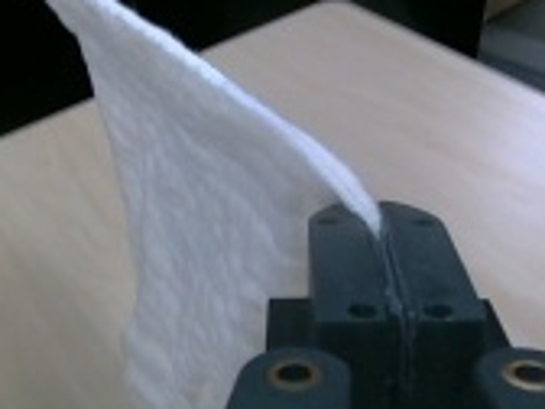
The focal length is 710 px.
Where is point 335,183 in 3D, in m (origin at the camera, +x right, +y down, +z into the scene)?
(0.011, -0.004, 0.126)

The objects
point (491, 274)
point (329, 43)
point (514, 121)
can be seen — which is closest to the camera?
point (491, 274)

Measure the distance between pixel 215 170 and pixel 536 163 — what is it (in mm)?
386

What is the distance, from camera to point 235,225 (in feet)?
0.549

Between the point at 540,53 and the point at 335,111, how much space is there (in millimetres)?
1421

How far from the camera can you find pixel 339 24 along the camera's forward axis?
69.6cm

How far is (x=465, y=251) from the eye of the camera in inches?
17.22

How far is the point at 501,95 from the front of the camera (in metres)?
0.563

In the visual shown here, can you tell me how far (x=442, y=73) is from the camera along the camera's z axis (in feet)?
1.980

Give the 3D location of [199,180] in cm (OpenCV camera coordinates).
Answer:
(-1.7, -0.6, 17.2)

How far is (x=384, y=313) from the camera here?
8.1cm

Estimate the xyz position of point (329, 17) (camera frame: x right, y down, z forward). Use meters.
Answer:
(0.058, -0.188, 0.712)

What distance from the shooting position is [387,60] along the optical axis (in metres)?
0.632

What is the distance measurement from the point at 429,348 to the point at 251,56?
615 mm

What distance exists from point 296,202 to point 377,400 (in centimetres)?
6.6

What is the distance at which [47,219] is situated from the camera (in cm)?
52.4

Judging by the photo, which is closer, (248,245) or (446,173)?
(248,245)

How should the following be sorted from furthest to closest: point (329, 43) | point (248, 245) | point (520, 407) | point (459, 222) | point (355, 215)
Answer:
point (329, 43)
point (459, 222)
point (248, 245)
point (355, 215)
point (520, 407)

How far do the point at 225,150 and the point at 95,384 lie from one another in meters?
0.281

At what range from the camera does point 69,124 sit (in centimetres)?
62.3

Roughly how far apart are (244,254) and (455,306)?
9.2 cm

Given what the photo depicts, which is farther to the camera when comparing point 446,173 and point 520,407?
point 446,173
